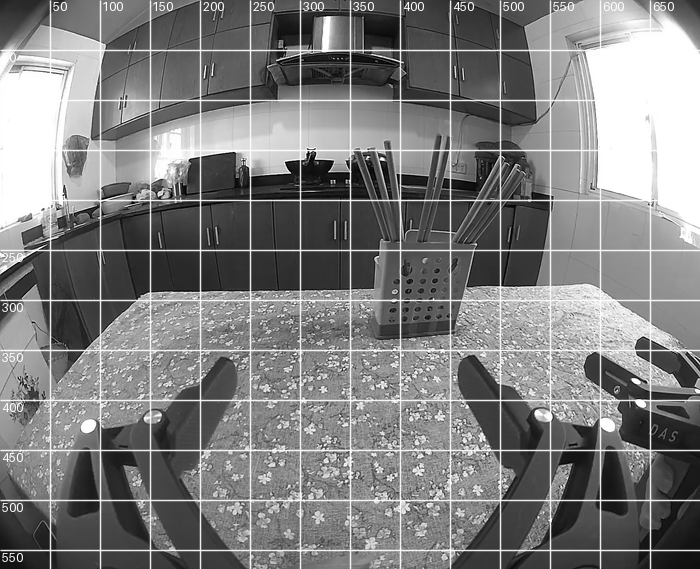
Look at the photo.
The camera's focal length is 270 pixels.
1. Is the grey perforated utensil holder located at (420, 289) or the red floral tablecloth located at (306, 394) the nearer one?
the red floral tablecloth
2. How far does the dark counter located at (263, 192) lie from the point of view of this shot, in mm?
about 1415 mm
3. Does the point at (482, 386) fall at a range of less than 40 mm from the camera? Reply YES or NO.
NO
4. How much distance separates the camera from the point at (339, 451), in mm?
about 205 mm
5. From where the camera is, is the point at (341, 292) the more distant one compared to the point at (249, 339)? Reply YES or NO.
YES
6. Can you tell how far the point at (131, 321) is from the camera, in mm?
about 363 mm
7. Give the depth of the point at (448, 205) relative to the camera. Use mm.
about 1490 mm
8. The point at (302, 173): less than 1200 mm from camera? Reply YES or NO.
NO
